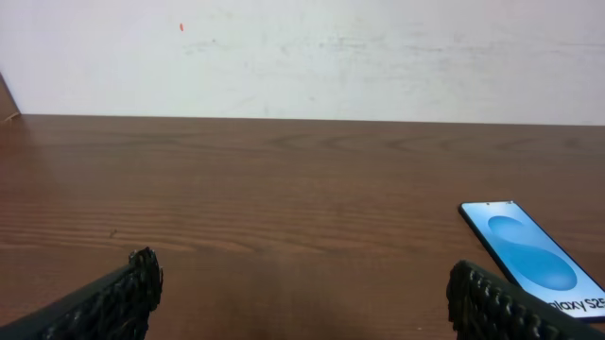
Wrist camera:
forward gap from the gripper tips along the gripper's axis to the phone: 15.9 cm
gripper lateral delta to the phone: 23.0 cm to the right
